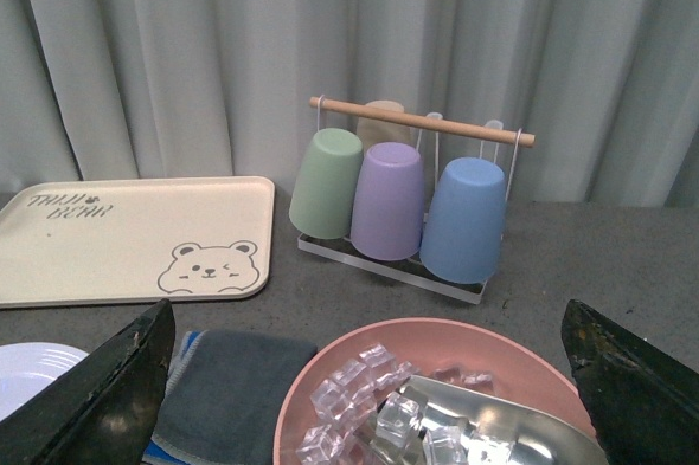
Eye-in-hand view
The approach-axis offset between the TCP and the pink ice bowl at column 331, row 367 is 15 centimeters.
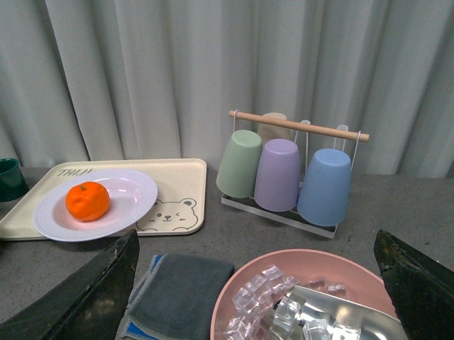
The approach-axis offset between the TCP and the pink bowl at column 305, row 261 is 15 centimeters.
